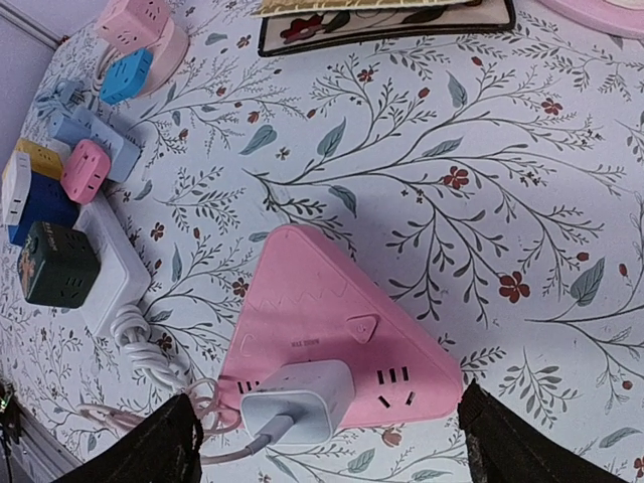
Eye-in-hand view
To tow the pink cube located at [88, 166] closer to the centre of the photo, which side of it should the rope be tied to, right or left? Right
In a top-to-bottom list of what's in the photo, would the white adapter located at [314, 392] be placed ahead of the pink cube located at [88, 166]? No
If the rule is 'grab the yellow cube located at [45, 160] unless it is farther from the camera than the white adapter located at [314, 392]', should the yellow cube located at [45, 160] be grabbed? No
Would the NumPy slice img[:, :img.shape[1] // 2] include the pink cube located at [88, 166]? Yes
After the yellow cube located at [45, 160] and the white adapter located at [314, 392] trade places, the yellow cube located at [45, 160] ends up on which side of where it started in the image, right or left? Right
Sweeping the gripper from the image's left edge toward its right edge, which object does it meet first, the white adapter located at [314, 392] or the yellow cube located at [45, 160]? The yellow cube
